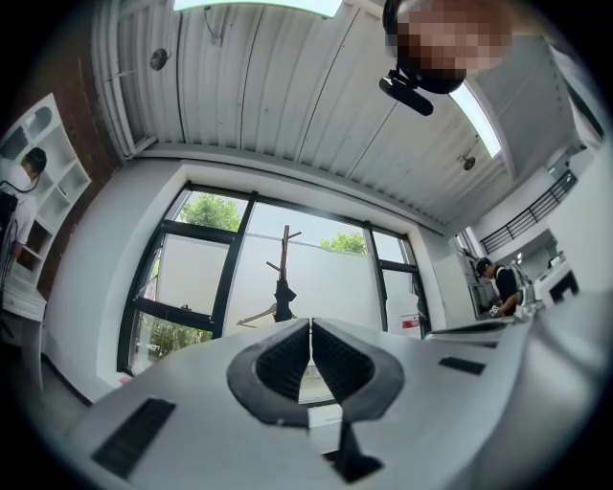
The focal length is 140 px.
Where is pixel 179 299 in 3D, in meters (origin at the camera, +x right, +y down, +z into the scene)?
(-1.215, 0.515, 1.062)

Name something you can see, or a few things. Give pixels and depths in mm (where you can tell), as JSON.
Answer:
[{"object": "hanger", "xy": [256, 318]}, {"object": "coat stand", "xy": [283, 257], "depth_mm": 818}, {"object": "dark folded umbrella", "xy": [284, 300], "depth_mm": 651}]

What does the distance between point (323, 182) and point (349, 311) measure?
1.520 m

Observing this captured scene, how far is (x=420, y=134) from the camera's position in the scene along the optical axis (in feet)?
3.751

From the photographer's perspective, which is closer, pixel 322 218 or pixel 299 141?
pixel 299 141

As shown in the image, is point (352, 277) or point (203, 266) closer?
point (203, 266)

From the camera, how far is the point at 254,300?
4.039 feet

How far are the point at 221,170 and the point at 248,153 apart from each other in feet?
1.233

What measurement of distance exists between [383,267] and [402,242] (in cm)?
89.0

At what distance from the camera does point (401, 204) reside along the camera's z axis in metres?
2.004

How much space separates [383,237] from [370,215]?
492mm

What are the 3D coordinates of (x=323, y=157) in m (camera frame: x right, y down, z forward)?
(0.192, -1.058, 1.574)

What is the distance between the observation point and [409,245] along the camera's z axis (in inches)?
83.47

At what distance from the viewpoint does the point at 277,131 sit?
4.333 feet

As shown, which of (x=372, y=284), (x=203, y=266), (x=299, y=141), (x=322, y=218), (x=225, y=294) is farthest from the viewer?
(x=322, y=218)

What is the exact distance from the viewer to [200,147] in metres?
1.324

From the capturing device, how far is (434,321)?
148.4 cm

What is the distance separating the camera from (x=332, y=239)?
72.32 inches
